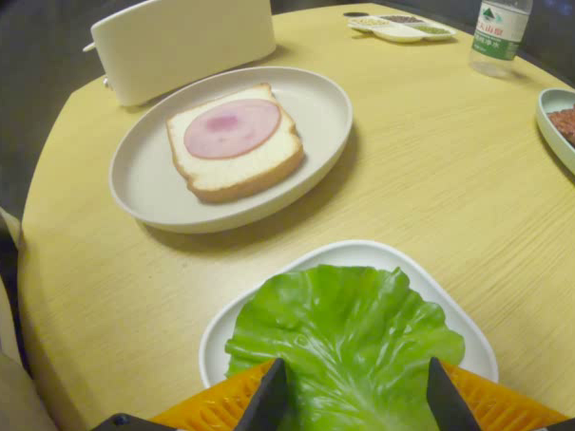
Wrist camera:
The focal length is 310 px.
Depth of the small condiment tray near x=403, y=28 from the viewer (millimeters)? 401 mm
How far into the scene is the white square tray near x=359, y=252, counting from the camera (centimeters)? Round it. 18 cm
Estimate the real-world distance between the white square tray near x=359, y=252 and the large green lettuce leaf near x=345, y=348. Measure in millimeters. 72 mm
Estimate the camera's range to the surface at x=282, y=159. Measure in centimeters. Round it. 21 cm
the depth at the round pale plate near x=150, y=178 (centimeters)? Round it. 25 cm
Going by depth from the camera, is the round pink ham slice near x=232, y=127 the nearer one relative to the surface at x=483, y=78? Yes
